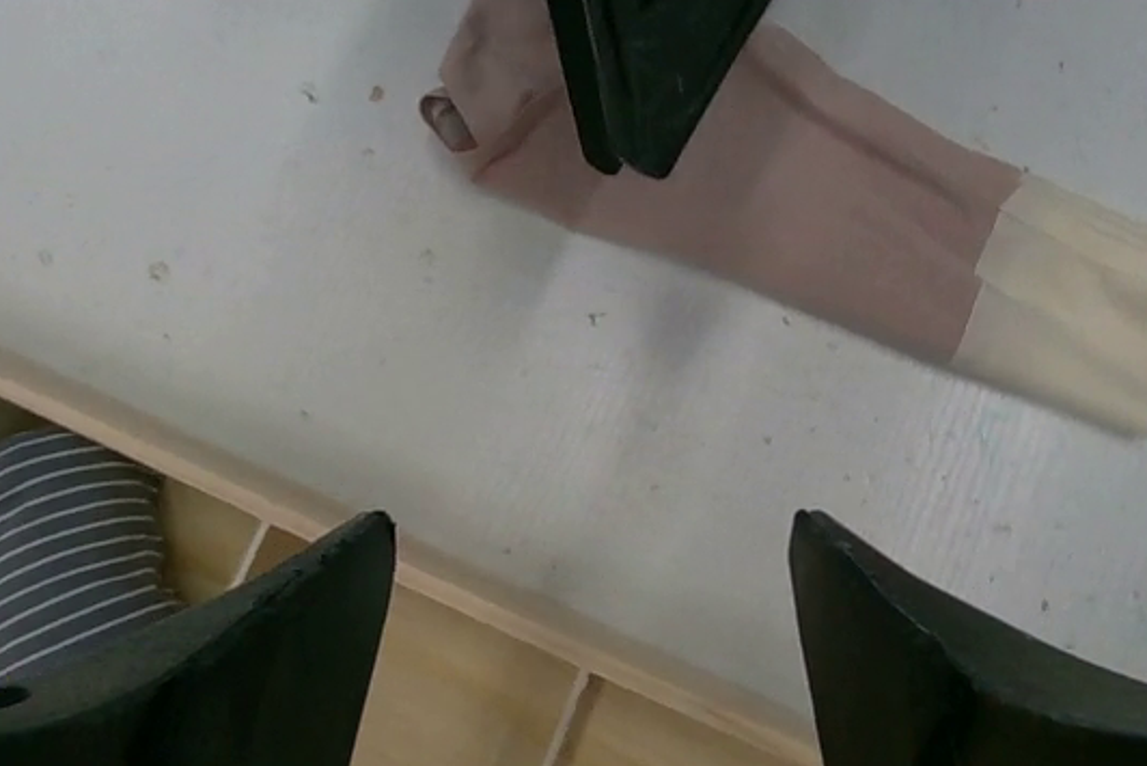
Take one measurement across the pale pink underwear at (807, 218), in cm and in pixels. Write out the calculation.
Real size ≈ 8.9 cm
Endpoints: (777, 301), (857, 87)
Size in the image = sqrt((857 - 777)^2 + (301 - 87)^2) = 228 px
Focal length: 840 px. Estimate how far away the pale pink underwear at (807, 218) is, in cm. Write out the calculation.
Distance = focal length * real size / size in the image = 840 * 8.9 / 228 = 32.8 cm
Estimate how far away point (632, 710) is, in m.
0.285
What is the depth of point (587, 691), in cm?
28.6
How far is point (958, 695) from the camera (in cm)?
7.8
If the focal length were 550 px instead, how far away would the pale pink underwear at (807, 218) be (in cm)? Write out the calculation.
Distance = focal length * real size / size in the image = 550 * 8.9 / 228 = 21.5 cm
